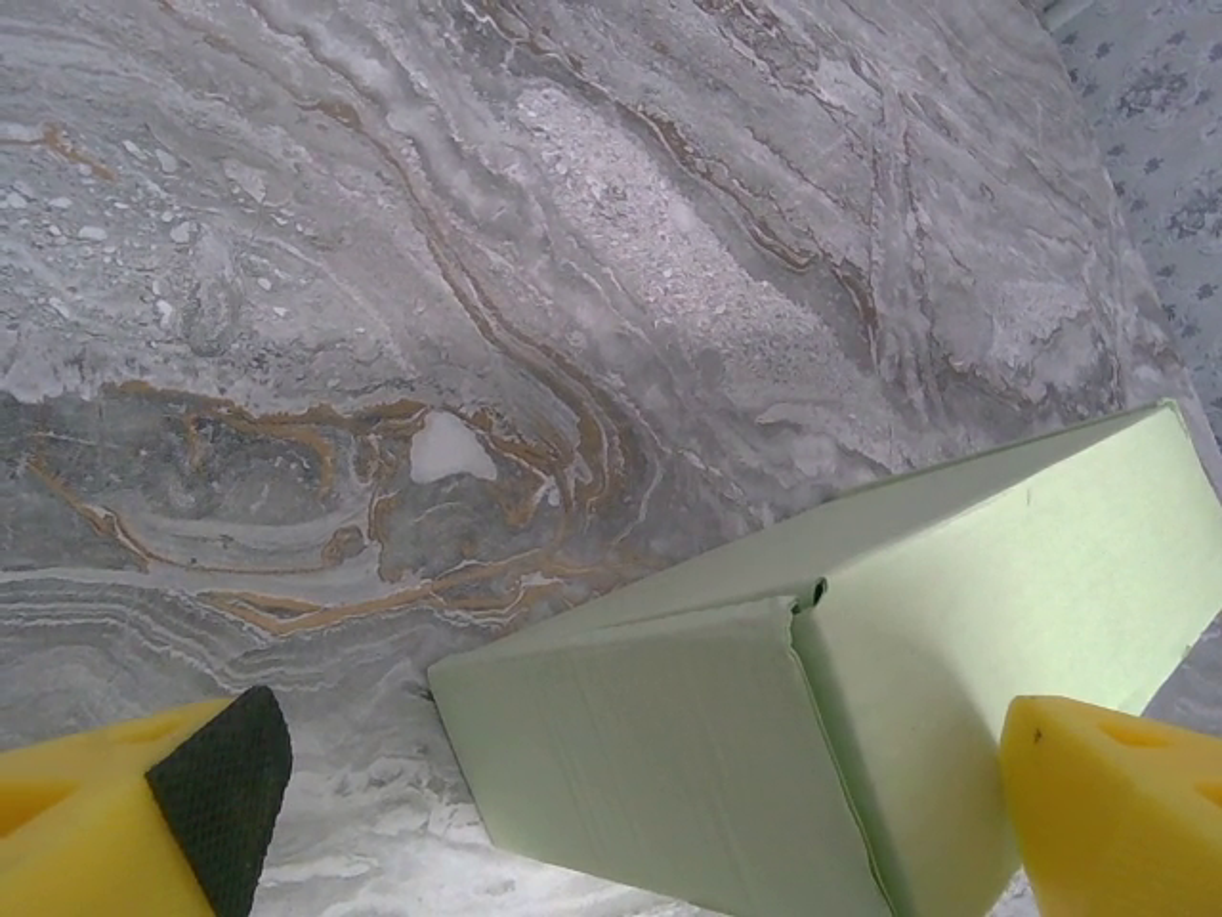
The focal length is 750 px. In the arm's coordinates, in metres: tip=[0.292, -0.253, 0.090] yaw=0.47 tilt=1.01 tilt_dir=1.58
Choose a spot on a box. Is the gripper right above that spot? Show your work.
Box: at (764, 726)
Spot straight below the gripper: (407, 758)
Gap right in the image ~ 0.011 m
Gap up in the image ~ 0.001 m
Image right, in the arm's axes = (cos(yaw), sin(yaw)) = (cos(0.47), sin(0.47)) = (0.892, 0.453)
Image up, in the arm's axes = (-sin(yaw), cos(yaw)) = (-0.453, 0.892)
Move = gap right * image right + gap up * image up = 0.011 * (0.892, 0.453) + 0.001 * (-0.453, 0.892) = (0.009, 0.006) m
Target = tip + move = (0.292, -0.253) + (0.009, 0.006) = (0.301, -0.247) m
Distance to move = sqrt(0.009**2 + 0.006**2) = 0.011 m
Lined up (within 0.02 m)? 0.011 < 0.02, so yes
